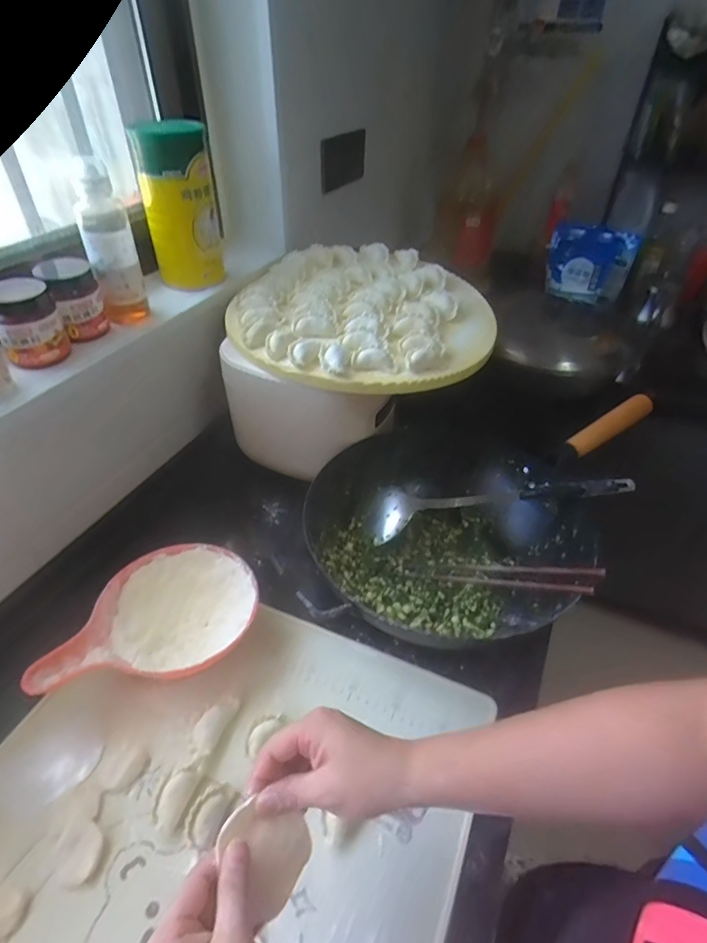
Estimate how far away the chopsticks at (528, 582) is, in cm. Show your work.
Edges: (429, 576), (601, 581)
True size parallel to the image plane ~ 19.2 cm
Size in pixels = sqrt((601 - 429)**2 + (581 - 576)**2) = 172 px
Focal length ~ 510 px
Depth = focal length * true size / size in pixels = 510 * 19.2 / 172 = 56.9 cm
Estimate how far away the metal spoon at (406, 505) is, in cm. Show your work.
Edges: (371, 534), (631, 479)
True size parallel to the image plane ~ 33.3 cm
Size in pixels = sqrt((631 - 371)**2 + (534 - 479)**2) = 266 px
Depth = focal length * true size / size in pixels = 510 * 33.3 / 266 = 63.8 cm
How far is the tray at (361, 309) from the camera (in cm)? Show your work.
Edges: (226, 309), (497, 326)
True size parallel to the image plane ~ 40.6 cm
Size in pixels = sqrt((497 - 226)**2 + (326 - 309)**2) = 272 px
Depth = focal length * true size / size in pixels = 510 * 40.6 / 272 = 76.1 cm
